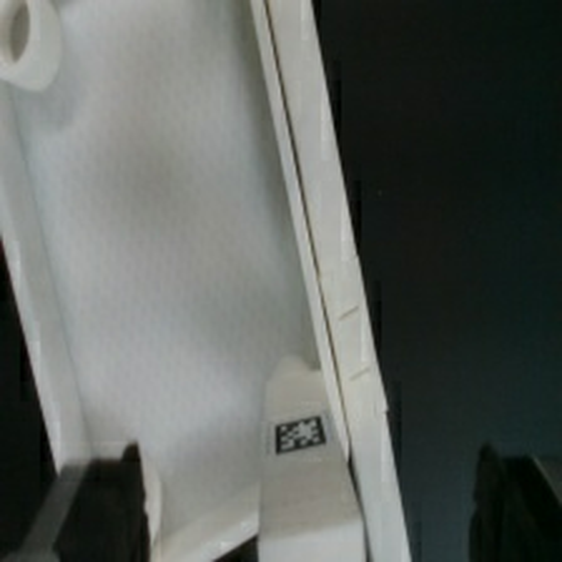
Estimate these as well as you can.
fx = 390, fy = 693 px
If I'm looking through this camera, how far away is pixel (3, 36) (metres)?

0.208m.

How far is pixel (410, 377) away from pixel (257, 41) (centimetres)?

14.5cm.

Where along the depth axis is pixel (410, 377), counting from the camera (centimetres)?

24.3cm.

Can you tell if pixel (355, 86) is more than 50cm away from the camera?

Nope.

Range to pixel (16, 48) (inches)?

8.3in.

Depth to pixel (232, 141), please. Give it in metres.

0.230m.

